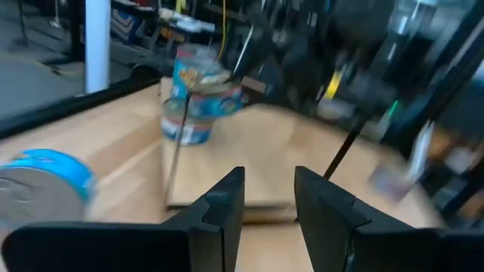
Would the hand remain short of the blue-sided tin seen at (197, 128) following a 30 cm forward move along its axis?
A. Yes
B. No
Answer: B
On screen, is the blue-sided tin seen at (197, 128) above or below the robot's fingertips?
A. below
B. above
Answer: B
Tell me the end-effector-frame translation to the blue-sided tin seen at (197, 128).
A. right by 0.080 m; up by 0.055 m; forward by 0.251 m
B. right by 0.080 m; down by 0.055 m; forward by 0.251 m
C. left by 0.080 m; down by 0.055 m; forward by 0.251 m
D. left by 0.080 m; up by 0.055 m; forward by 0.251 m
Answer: C
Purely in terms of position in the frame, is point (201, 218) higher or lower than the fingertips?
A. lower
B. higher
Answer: A
